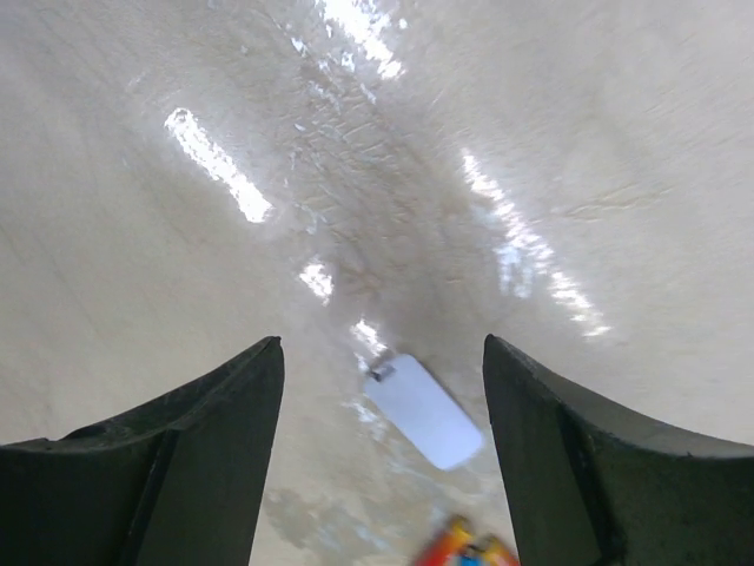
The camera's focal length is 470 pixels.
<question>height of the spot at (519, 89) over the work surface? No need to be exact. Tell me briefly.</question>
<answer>Its height is 0.00 metres.</answer>
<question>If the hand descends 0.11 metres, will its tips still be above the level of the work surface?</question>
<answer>no</answer>
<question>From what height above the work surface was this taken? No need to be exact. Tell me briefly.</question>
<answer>It's 0.19 metres up.</answer>
